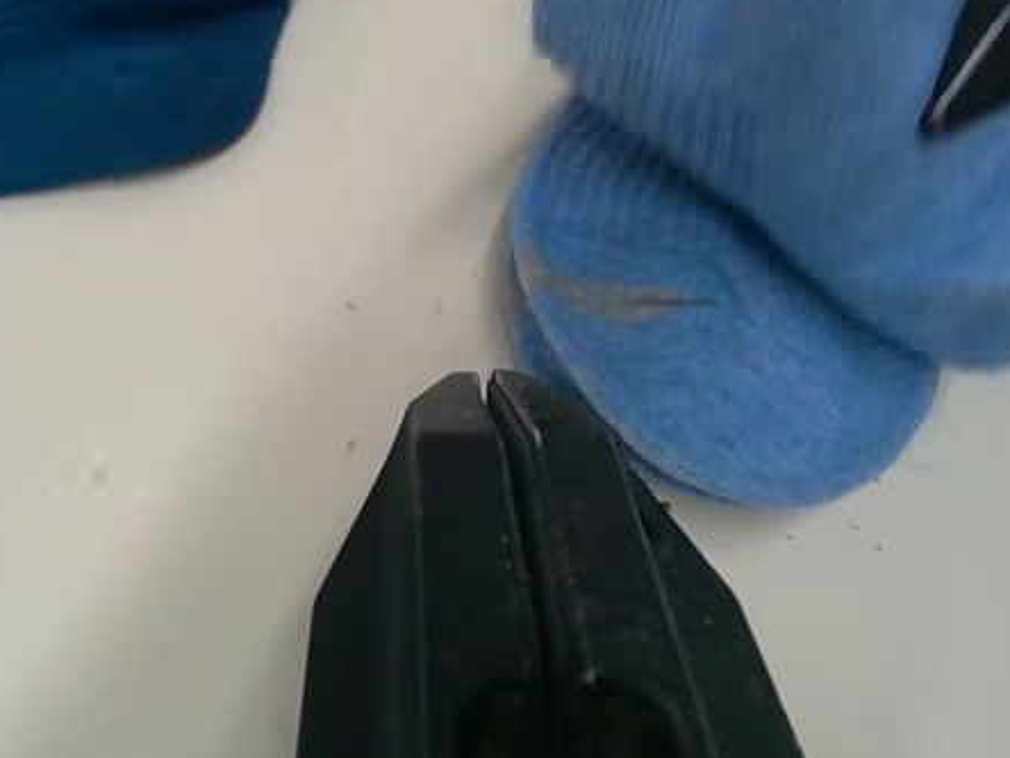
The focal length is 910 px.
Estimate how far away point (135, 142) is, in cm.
18.8
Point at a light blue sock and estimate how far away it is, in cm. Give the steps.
Position in the image: (726, 369)
Edges: (514, 202), (870, 478)
Size in pixels = sqrt((870 - 514)^2 + (478 - 202)^2) = 450 px
Real size: about 7.3 cm
Depth = focal length * real size / size in pixels = 910 * 7.3 / 450 = 14.8 cm
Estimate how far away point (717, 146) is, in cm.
13.5
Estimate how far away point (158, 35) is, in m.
0.202
